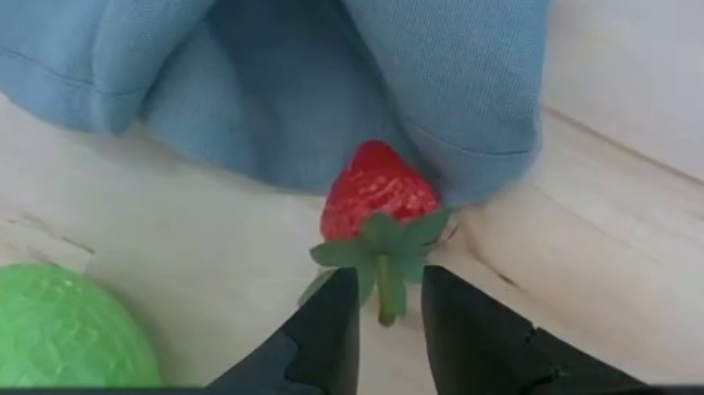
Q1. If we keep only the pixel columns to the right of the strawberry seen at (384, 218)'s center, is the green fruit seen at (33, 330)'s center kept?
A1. no

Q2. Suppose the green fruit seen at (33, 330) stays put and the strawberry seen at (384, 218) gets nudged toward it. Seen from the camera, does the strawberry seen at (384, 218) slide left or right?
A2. left

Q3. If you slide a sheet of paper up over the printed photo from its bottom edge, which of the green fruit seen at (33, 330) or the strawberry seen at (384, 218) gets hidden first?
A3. the green fruit

